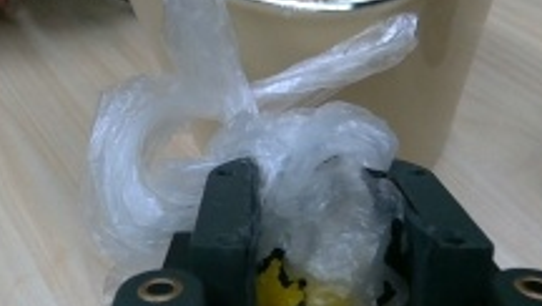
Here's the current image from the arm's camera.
Let me know the depth of the bag located at <307, 176>.
A: 6.1 cm
B: 10.2 cm
B
Is point <445, 206> or is point <475, 196> the farther one from the camera?
A: point <445, 206>
B: point <475, 196>
B
Length of the straight line joining point <76, 141> and the bag located at <307, 176>?
A: 22.4 cm
B: 31.7 cm
A
Is point <297, 126> farther from the camera than point <76, 141>, or is it the other way around?
A: point <76, 141>
B: point <297, 126>
A
i need the depth for point <470, 247>
A: 3.6 cm
B: 7.3 cm
B
Estimate the distance from the camera to point <387, 161>.
A: 6.1 cm
B: 3.5 cm
C: 10.8 cm
C
What's the depth of point <84, 38> in this frame?
A: 34.8 cm
B: 110.1 cm
C: 75.0 cm
D: 51.1 cm
A
